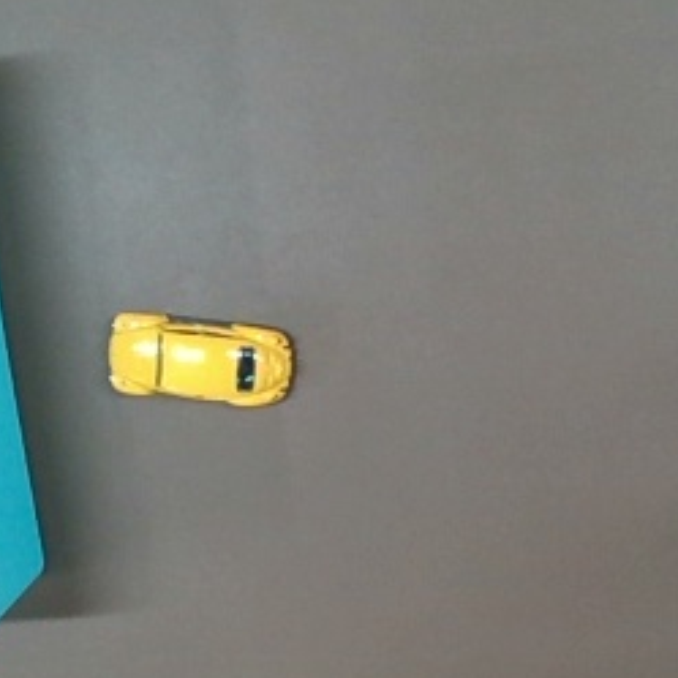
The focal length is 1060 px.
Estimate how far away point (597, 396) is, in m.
0.615
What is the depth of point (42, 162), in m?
0.607
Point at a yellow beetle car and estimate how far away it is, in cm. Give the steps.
Position in the image: (205, 358)
Edge pixels: (107, 351), (294, 370)
Size in the image = sqrt((294 - 107)^2 + (370 - 351)^2) = 188 px
Real size: about 10.8 cm
Distance = focal length * real size / size in the image = 1060 * 10.8 / 188 = 60.9 cm
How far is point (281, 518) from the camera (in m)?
0.640
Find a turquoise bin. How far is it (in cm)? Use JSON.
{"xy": [1, 456], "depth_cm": 59.1}
